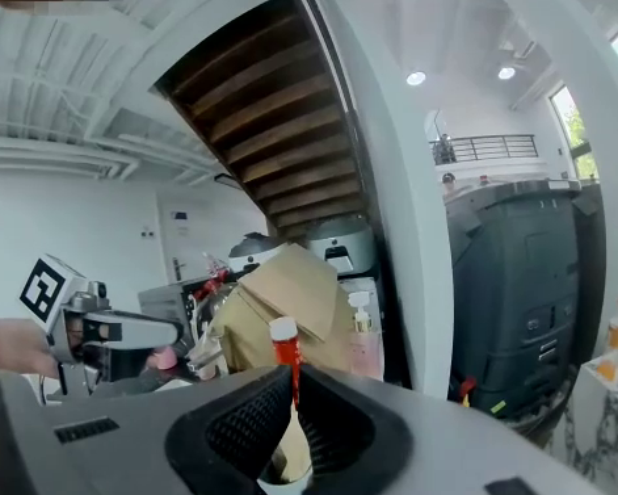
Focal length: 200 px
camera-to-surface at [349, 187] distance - 2.16 m
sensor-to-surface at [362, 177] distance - 2.09 m
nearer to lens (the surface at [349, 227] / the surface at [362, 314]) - The surface at [362, 314]
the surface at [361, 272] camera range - 1.40 m
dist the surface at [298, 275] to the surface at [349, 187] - 1.76 m
